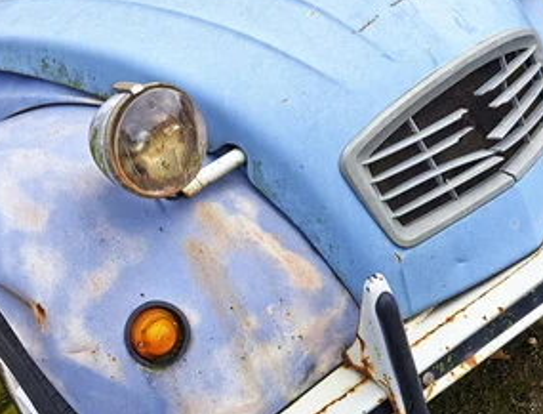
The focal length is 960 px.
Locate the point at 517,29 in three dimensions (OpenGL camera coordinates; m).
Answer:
(0.66, 0.48, -2.65)

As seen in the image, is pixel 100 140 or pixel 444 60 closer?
pixel 100 140

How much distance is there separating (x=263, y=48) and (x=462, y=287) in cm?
77

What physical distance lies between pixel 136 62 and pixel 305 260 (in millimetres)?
681

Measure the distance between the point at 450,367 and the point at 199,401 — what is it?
60cm

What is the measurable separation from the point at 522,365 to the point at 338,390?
0.89 metres

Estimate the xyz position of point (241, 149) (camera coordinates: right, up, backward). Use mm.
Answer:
(-76, 141, -2373)

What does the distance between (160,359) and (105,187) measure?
44 centimetres

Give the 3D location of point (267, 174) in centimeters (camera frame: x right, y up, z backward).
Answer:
(-1, 8, -235)

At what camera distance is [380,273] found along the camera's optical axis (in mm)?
2318

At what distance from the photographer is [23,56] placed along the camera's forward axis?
2730 mm

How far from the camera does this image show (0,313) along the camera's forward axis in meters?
2.47

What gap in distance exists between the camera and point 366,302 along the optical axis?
2.18 m

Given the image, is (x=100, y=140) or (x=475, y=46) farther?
(x=475, y=46)

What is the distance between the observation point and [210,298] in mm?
2207

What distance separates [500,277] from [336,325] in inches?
17.7

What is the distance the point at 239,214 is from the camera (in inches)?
91.4

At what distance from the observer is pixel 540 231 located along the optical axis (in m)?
2.54

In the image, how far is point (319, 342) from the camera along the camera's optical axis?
2298mm

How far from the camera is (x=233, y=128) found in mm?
2369
